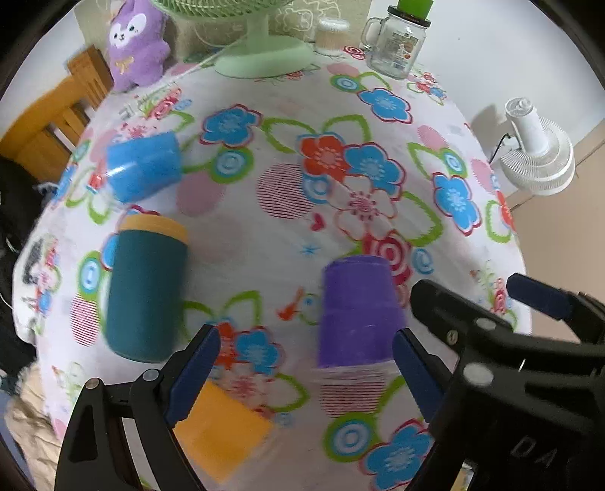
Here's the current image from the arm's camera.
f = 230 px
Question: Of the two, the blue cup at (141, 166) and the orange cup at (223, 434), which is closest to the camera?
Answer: The orange cup

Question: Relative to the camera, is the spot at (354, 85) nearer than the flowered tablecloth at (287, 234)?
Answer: No

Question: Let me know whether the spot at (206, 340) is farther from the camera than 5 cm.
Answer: Yes

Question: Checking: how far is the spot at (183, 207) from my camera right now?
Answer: Approx. 20.5 cm

